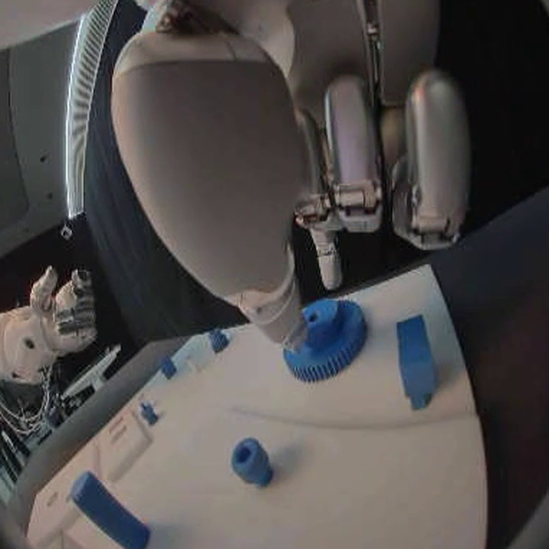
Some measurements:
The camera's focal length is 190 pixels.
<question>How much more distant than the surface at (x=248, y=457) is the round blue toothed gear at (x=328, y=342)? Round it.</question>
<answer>6 cm behind.</answer>
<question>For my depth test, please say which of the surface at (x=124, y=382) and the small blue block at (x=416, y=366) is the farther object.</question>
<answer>I think the surface at (x=124, y=382).</answer>
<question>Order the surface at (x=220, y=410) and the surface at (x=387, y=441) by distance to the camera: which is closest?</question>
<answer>The surface at (x=387, y=441) is the nearer one.</answer>
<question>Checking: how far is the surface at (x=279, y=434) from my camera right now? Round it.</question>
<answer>Close to 8 cm.</answer>
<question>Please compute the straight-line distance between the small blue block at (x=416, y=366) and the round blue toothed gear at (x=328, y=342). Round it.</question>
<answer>About 6 cm apart.</answer>
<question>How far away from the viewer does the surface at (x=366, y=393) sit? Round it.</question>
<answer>Around 8 cm.</answer>
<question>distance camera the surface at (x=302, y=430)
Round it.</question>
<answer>About 7 cm.</answer>
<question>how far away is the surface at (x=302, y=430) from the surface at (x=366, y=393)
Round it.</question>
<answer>I'd say 3 cm.</answer>
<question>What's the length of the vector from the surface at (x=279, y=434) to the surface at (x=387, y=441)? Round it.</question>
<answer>Around 5 cm.</answer>
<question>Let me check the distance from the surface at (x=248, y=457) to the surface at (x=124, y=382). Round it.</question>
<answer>About 49 cm apart.</answer>
